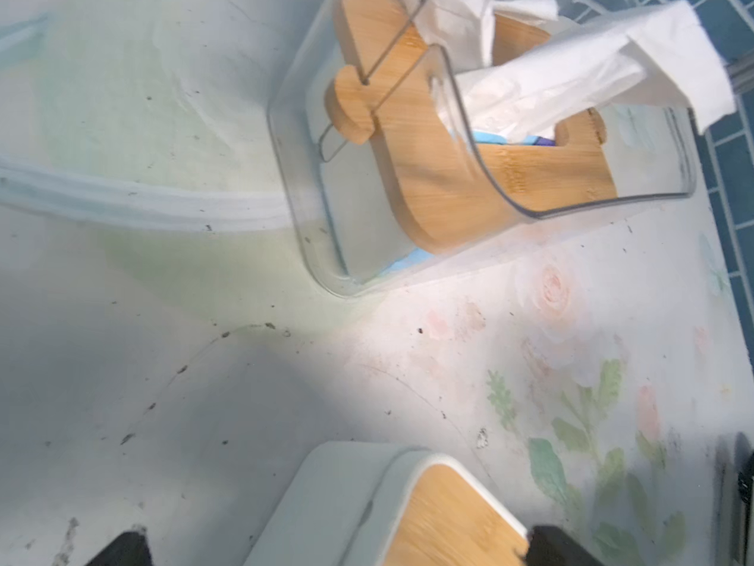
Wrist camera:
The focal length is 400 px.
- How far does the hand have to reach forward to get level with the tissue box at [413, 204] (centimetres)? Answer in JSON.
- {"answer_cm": 8.0}
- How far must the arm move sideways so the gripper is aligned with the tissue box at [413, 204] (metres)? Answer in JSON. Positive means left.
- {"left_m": -0.026}
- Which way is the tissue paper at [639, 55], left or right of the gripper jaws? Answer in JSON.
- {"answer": "right"}
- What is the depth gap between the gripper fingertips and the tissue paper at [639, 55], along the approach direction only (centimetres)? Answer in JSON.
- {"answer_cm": 10.1}
